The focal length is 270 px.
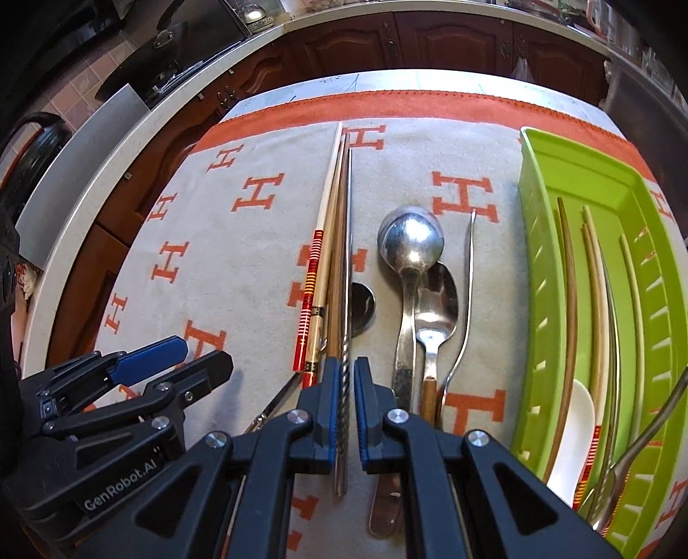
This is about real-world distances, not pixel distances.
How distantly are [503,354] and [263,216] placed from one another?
0.642ft

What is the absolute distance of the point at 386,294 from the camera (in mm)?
147

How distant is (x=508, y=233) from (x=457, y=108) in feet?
0.563

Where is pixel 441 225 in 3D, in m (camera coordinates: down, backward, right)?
(-0.045, -0.156, 0.061)

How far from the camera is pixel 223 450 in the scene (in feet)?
0.193

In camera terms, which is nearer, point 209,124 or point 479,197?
point 479,197

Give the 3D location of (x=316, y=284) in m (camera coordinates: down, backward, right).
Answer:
(-0.006, -0.150, -0.017)

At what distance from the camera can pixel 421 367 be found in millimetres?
125

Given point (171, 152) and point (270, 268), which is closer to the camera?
point (270, 268)

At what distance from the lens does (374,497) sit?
10.3cm

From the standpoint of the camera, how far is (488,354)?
120 millimetres

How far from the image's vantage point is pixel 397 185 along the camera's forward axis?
0.585 feet

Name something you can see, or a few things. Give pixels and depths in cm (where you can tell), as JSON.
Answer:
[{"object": "white spoon", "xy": [571, 429]}, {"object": "red-and-white chopstick", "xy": [320, 241], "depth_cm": 16.3}, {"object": "large metal spoon", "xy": [410, 241], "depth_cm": 14.5}, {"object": "thin metal utensil", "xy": [471, 258], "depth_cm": 14.1}, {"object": "green slotted tray", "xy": [537, 258], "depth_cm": 11.2}, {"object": "patterned cloth", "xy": [257, 267], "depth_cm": 18.0}]

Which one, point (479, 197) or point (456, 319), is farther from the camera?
point (479, 197)

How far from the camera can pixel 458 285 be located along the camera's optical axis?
0.138m

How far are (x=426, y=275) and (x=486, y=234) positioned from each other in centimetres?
5.5

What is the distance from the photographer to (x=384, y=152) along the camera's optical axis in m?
0.197

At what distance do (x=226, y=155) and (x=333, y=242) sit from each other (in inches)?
8.90
